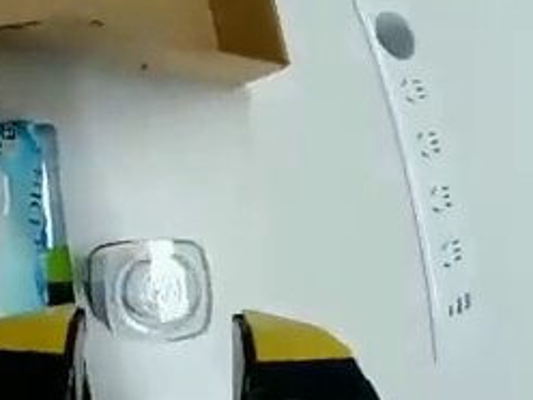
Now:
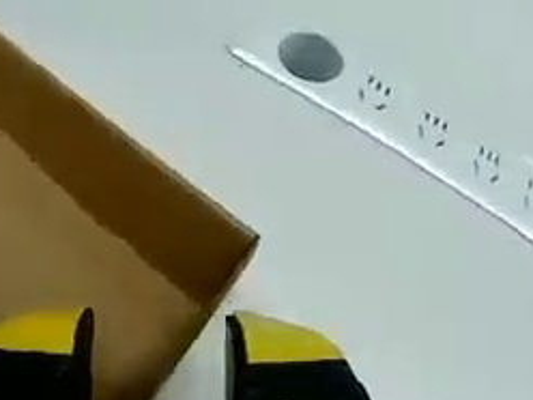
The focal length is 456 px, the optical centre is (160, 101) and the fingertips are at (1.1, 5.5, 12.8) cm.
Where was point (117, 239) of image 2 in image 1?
[209, 11]
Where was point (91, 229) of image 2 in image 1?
out of view
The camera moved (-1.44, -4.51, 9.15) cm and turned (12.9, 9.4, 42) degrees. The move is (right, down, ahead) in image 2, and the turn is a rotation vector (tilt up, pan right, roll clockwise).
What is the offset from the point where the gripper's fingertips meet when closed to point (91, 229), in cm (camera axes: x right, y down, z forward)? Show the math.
In image 1: out of view, so can't triangulate
Depth by eye ≈ 18.5 cm
Right of the camera = (x - centre x) * depth / focal length = (91 - 160) * 18.5 / 456 = -2.8 cm
Down from the camera = (y - centre y) * depth / focal length = (229 - 101) * 18.5 / 456 = 5.2 cm
From the fingertips = (right, down, depth) - fingertips = (-2.8, 5.2, 18.5) - (1.1, 5.5, 12.8) = (-3.9, -0.3, 5.7) cm
Between the fingers? no
